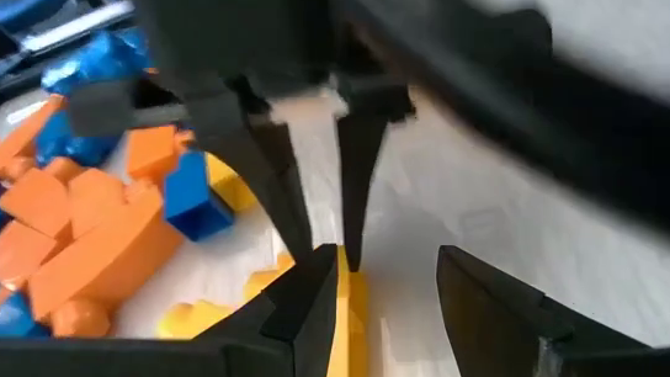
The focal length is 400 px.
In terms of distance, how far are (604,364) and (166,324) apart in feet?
0.641

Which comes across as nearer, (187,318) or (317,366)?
(317,366)

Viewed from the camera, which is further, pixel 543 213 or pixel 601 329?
pixel 543 213

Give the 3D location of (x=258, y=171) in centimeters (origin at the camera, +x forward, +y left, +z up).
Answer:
(16.8, 3.2, 0.7)

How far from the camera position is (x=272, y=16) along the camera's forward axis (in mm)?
97

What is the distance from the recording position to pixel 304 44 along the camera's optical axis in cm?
10.1

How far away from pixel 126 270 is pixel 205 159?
0.084 m

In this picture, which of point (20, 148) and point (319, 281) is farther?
point (20, 148)

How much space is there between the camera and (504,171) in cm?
22.2

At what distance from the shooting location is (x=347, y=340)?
172 millimetres

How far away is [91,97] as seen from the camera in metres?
0.157

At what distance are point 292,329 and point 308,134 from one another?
0.236m

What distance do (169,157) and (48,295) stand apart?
11.0cm

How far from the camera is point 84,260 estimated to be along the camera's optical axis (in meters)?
0.242

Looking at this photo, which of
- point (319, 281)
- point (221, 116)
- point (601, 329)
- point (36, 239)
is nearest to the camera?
point (601, 329)

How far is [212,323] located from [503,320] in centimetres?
15.7

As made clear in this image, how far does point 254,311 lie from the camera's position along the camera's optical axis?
68 mm

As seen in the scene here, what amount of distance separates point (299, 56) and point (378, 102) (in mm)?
58

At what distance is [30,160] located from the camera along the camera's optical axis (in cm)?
34.9

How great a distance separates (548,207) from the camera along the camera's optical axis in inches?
7.95

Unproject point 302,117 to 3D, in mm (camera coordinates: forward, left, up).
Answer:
(305, 25, 54)

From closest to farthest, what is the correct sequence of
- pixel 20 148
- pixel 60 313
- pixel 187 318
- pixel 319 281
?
pixel 319 281 < pixel 187 318 < pixel 60 313 < pixel 20 148

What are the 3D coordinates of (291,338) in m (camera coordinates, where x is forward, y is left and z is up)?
(0.060, 0.007, -0.023)
